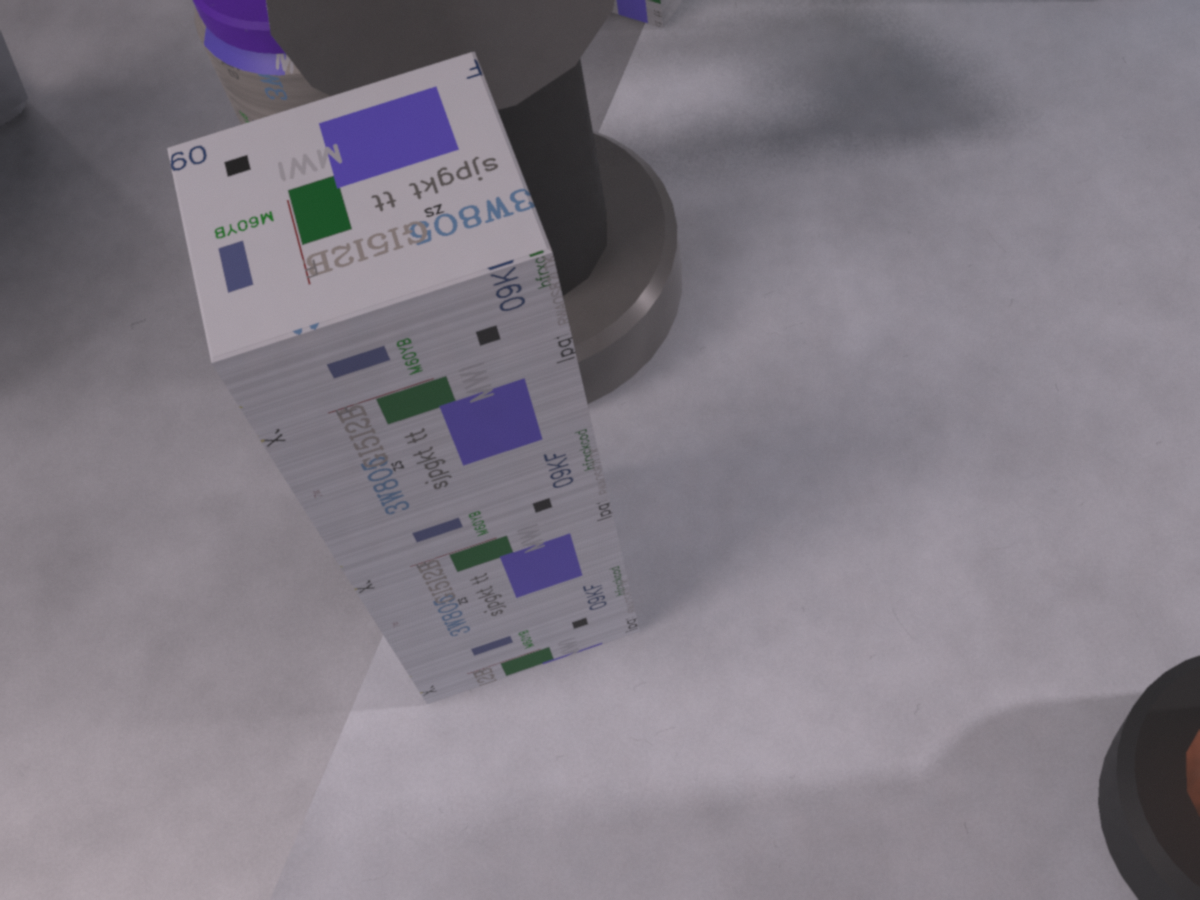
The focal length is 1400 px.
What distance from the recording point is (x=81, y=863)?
44.4 cm

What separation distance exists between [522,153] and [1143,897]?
28.0 centimetres

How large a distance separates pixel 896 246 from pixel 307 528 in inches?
9.48

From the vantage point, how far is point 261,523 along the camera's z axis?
19.65 inches

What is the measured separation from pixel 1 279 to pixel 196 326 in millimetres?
92

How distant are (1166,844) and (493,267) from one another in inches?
9.46

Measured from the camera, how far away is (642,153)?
0.57m

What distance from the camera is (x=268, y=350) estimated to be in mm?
288

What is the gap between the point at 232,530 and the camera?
1.637ft

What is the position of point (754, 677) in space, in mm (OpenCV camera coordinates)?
(49, 73, 449)

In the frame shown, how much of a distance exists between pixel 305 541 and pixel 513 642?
9.9cm

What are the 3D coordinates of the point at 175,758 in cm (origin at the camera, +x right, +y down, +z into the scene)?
(-13.8, 10.1, 45.8)

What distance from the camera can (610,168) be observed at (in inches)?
20.37

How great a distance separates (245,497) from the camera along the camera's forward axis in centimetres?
50.5

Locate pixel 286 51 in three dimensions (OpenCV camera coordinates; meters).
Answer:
(-0.079, -0.101, 0.355)

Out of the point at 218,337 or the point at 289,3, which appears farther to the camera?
the point at 289,3

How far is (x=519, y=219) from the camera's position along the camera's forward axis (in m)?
0.29

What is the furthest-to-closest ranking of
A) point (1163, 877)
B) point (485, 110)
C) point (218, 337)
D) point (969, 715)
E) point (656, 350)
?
point (656, 350), point (969, 715), point (1163, 877), point (485, 110), point (218, 337)

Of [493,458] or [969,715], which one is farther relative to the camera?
[969,715]

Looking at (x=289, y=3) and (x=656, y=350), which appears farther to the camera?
(x=656, y=350)

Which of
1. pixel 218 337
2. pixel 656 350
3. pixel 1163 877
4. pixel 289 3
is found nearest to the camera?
pixel 218 337

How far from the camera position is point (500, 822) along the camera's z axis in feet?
1.43

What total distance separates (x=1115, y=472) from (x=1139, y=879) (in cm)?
14.0
